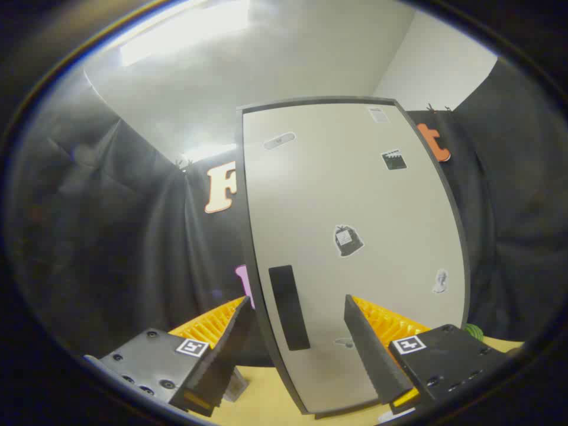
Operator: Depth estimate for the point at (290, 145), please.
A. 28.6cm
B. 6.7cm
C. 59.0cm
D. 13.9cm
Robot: A. 28.6cm
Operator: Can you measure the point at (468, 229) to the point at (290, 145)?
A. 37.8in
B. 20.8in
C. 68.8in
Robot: A. 37.8in
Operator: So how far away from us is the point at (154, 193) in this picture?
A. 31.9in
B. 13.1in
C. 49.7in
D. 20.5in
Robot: A. 31.9in
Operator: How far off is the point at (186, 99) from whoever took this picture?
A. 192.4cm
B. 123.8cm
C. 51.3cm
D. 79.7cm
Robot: B. 123.8cm
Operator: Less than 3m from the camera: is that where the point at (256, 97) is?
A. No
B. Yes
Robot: B. Yes
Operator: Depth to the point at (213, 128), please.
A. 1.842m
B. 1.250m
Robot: A. 1.842m
